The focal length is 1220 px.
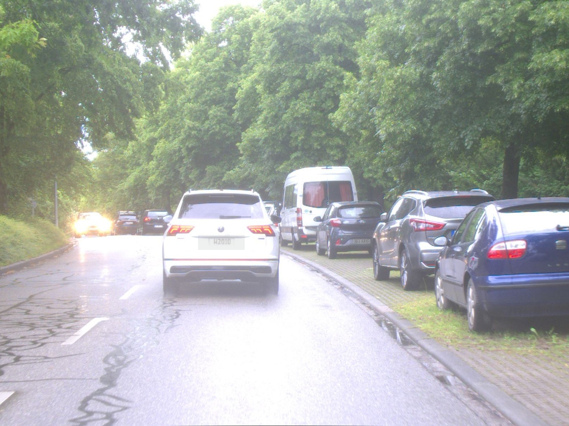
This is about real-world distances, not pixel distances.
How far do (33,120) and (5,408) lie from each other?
32.2m

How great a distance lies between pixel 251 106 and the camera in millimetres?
70807

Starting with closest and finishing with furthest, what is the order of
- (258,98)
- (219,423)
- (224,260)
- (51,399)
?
(219,423), (51,399), (224,260), (258,98)

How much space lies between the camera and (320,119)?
59733 millimetres

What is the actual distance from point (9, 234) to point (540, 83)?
13.5 meters

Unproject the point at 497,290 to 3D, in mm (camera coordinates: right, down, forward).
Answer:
(2186, 796, 12547)

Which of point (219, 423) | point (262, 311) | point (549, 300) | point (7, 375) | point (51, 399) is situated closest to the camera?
point (219, 423)

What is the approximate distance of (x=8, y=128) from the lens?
41792 mm

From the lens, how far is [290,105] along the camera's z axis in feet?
202

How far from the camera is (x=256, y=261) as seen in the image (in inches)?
703

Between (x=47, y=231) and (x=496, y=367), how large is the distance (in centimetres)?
2807

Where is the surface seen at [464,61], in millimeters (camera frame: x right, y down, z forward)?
(4007, -3351, 27146)

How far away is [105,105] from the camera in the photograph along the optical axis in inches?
1633

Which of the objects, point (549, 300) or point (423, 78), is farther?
point (423, 78)

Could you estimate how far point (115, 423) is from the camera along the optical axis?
319 inches

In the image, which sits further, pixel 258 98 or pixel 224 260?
pixel 258 98

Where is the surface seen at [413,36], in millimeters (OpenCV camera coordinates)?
(3415, -4637, 32254)

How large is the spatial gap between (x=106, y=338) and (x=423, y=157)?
16815 mm

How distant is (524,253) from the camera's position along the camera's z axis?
12473 millimetres

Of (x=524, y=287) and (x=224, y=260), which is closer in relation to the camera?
(x=524, y=287)

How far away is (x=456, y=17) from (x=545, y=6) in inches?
87.0

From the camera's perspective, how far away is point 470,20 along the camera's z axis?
25982 millimetres

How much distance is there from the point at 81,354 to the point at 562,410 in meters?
4.88
